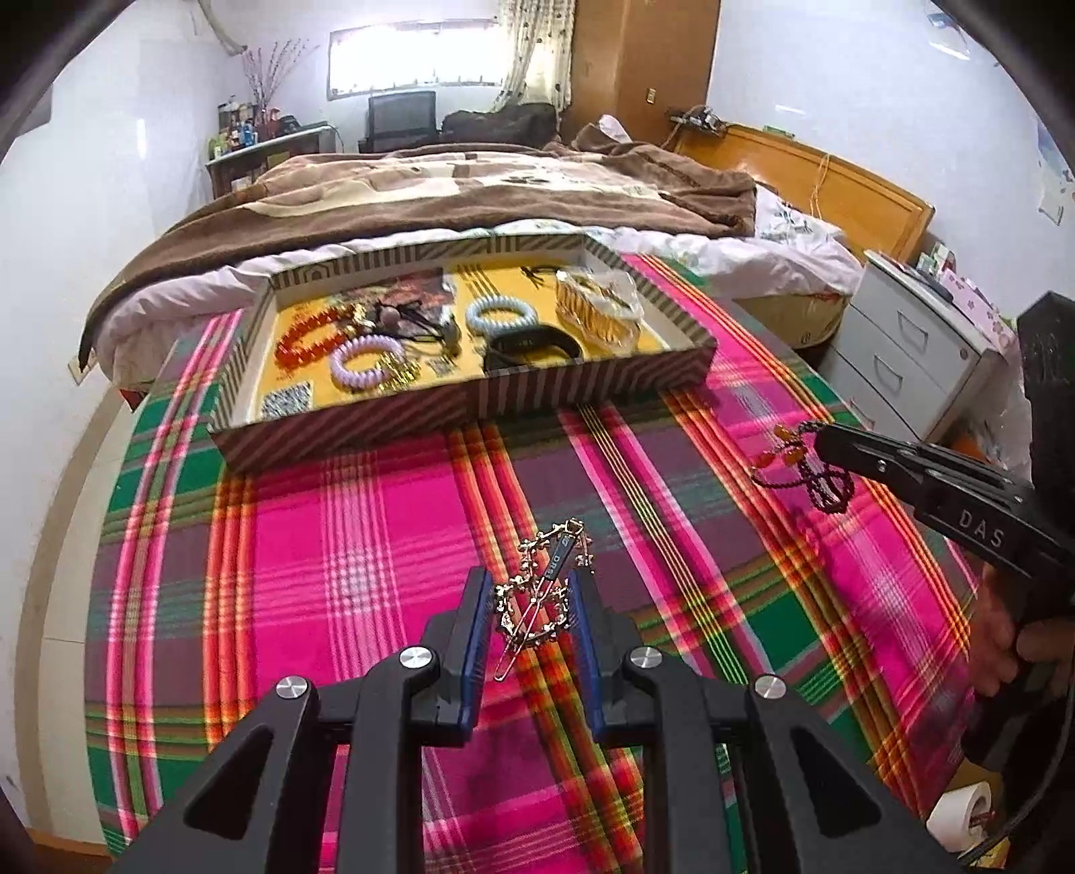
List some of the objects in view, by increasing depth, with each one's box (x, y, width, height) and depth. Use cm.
striped cardboard box: [208, 234, 509, 239]; 18.8 cm
purple coil hair tie: [330, 335, 75, 56]; 24.0 cm
red bead bracelet: [275, 306, 80, 66]; 25.7 cm
black wristband: [483, 325, 100, 49]; 26.5 cm
brown blanket: [79, 132, 676, 234]; 68.3 cm

